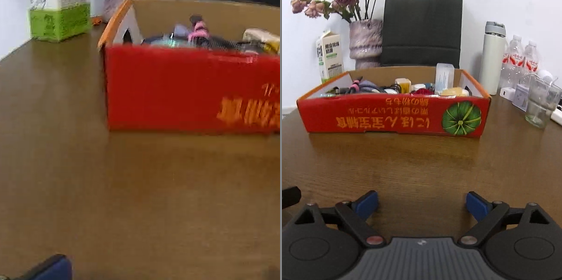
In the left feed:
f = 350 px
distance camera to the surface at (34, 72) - 15.4 inches
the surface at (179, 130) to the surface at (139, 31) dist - 8.5 inches
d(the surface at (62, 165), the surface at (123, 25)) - 6.8 inches
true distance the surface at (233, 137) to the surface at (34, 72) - 9.8 inches
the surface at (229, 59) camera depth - 9.1 inches
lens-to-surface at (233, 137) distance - 10.4 inches
